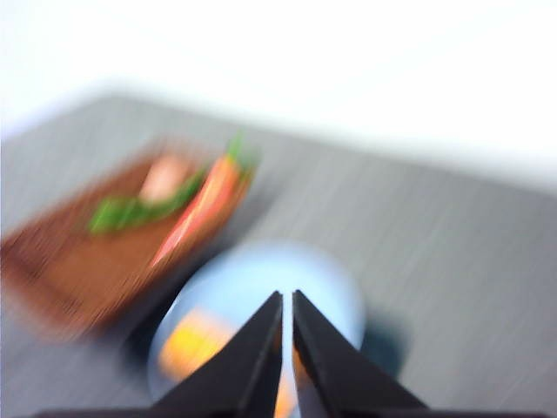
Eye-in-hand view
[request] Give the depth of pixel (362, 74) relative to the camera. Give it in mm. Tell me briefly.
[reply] It's roughly 676 millimeters from the lens.
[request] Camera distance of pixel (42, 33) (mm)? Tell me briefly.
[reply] Estimated at 909 millimeters.
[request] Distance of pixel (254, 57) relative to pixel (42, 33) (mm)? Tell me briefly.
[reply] 536 millimeters or so.
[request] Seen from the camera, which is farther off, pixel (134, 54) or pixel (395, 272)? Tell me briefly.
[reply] Pixel (134, 54) is more distant.
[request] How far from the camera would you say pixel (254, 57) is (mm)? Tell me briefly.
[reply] Estimated at 761 millimeters.
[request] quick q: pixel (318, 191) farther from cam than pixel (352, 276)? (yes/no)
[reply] Yes
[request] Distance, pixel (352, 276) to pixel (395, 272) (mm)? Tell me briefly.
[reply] roughly 56 millimeters
